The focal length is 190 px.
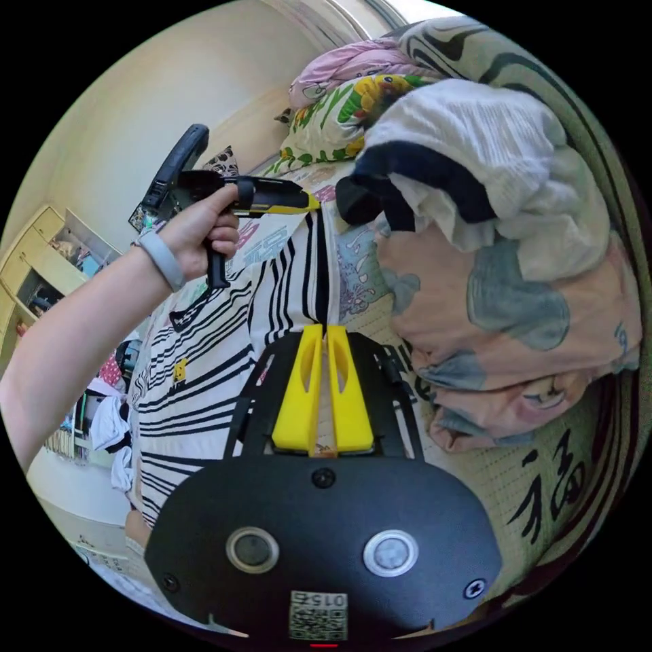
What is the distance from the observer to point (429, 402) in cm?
13.0

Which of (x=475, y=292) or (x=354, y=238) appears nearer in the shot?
(x=475, y=292)

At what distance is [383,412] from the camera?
67mm

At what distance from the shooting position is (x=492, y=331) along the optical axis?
77 mm

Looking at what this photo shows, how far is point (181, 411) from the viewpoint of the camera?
0.829ft

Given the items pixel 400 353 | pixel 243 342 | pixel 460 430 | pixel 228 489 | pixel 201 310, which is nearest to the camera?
pixel 228 489

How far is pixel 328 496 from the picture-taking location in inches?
1.55

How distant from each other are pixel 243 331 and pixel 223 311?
89mm

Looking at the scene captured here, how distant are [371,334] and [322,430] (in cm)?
9.7

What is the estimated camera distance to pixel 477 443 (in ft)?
0.296

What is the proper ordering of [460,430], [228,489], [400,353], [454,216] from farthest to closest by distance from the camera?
1. [400,353]
2. [460,430]
3. [454,216]
4. [228,489]

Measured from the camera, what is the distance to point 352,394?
0.247 feet

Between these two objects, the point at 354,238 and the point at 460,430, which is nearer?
the point at 460,430

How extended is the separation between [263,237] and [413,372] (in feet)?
1.271

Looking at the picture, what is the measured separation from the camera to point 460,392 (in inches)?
3.91

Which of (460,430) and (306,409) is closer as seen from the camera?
(306,409)

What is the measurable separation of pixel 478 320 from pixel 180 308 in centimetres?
63.6

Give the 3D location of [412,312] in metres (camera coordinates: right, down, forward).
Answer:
(0.064, -0.015, 0.135)

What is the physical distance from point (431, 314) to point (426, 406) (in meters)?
0.070

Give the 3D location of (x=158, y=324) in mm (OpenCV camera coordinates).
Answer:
(-642, -27, 565)

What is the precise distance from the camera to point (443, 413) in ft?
0.360

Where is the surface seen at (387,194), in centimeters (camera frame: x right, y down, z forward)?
(3.9, -8.7, 10.0)

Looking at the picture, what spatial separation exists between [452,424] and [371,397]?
7.8cm
